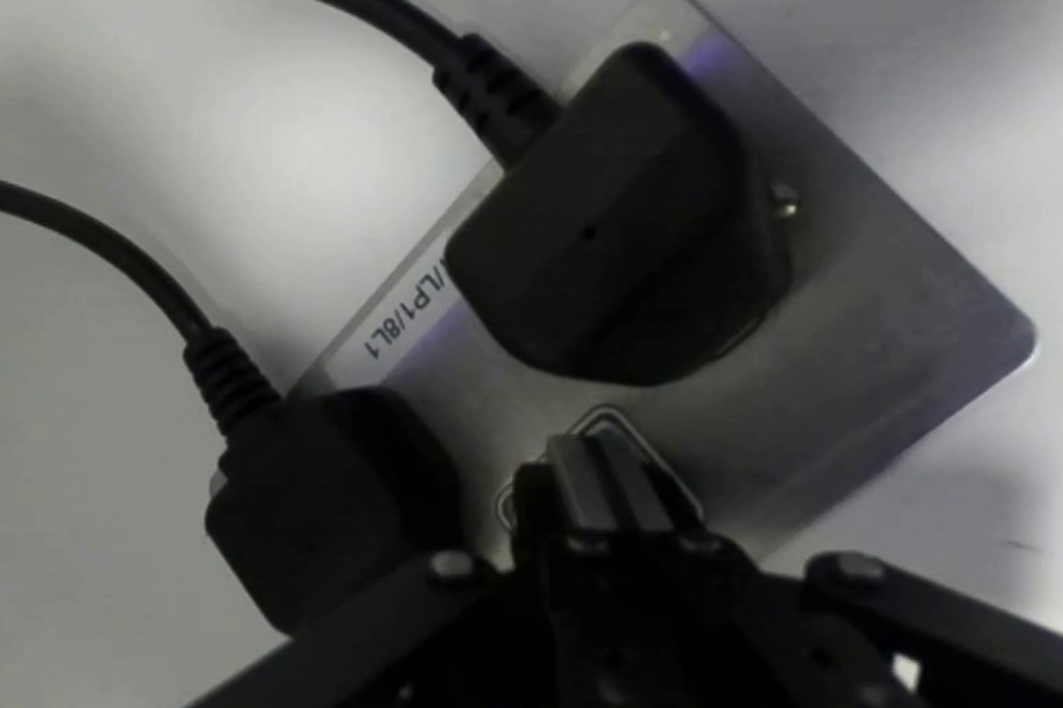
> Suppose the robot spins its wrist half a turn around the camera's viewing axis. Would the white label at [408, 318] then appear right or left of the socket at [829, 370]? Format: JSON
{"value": "right"}
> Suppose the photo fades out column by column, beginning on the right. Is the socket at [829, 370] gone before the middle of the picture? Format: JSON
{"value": "yes"}
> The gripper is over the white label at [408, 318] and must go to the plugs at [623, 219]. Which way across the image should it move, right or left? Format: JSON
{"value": "right"}
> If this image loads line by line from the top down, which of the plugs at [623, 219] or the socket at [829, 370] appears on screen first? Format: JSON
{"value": "the plugs"}
